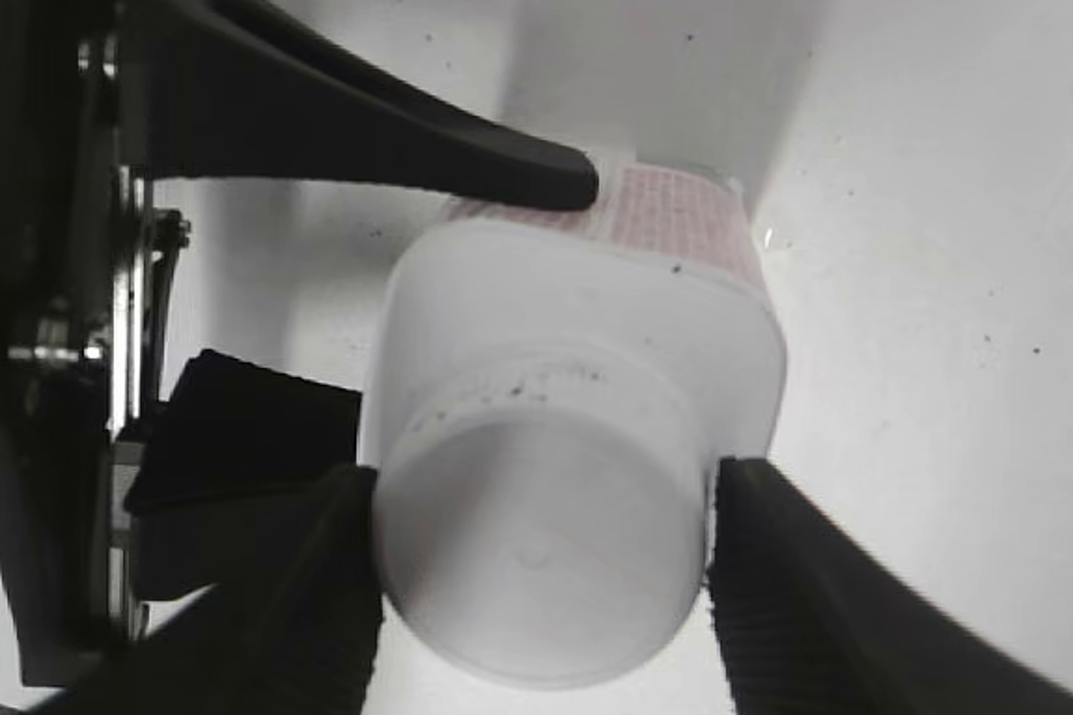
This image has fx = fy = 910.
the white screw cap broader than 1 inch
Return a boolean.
true
